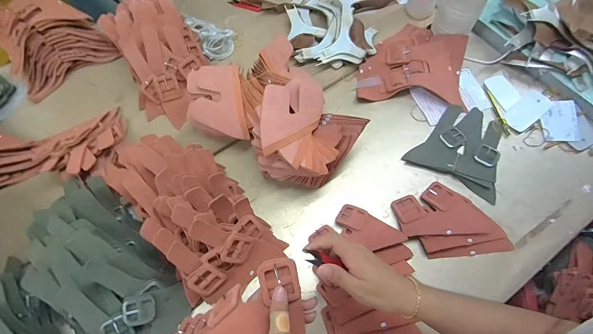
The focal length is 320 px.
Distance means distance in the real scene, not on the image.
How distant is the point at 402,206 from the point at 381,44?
1.281 feet

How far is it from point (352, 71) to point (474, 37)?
0.304 meters

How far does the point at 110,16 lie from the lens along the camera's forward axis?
2.322ft

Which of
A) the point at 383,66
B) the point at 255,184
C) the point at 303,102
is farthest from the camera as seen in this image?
the point at 383,66

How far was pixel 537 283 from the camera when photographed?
71.5cm

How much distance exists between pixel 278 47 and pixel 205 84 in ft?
0.563

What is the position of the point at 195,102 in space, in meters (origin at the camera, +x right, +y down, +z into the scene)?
(-0.197, -0.126, 0.625)

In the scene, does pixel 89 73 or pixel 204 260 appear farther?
pixel 89 73

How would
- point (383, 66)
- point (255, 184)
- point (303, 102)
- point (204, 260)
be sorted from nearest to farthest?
1. point (204, 260)
2. point (303, 102)
3. point (255, 184)
4. point (383, 66)

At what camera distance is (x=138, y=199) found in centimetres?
53.8

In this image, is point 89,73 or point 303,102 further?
point 89,73

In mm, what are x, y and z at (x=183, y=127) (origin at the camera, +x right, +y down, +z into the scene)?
(-245, -85, 693)

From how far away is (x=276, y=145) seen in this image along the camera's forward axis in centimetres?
52.4

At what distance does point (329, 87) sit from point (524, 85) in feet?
1.396

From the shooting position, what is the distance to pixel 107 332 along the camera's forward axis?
488 mm

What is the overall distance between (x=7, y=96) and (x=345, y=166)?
2.575 feet

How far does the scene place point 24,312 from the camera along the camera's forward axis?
1.687ft

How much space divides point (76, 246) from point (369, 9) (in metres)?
0.798

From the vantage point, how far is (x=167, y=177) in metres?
0.521

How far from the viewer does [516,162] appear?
2.047 feet

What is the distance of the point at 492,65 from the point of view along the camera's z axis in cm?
72.3

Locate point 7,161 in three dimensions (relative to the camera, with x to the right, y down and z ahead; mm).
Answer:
(-573, -11, 634)

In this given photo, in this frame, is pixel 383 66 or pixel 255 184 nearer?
pixel 255 184
